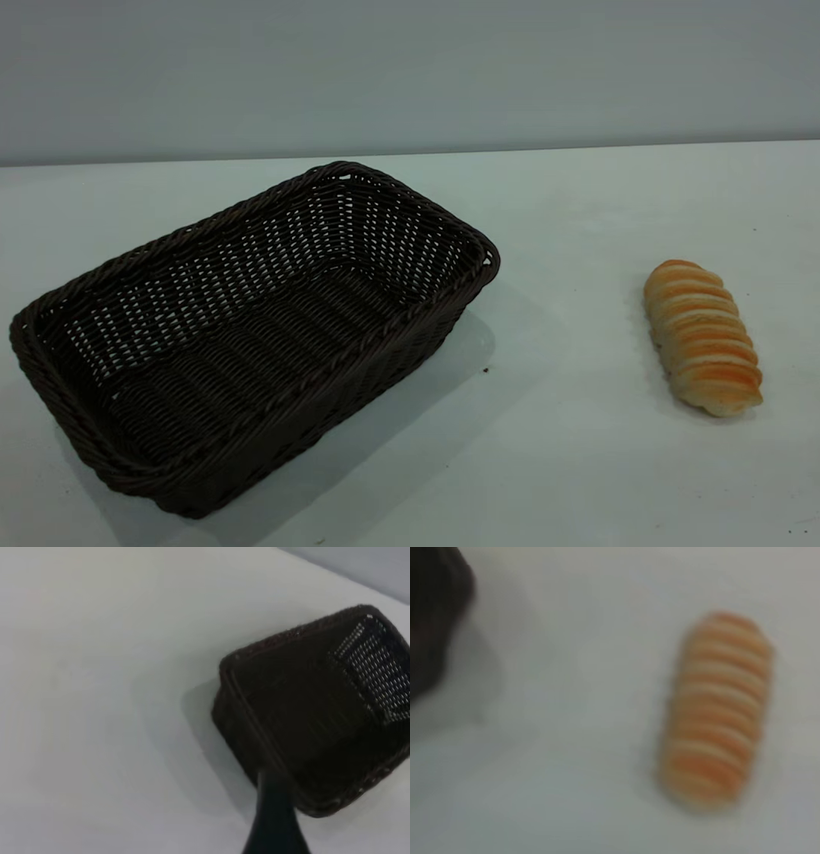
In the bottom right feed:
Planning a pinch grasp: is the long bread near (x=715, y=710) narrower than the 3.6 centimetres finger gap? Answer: No.
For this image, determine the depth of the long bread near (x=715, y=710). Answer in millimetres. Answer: Approx. 484 millimetres.
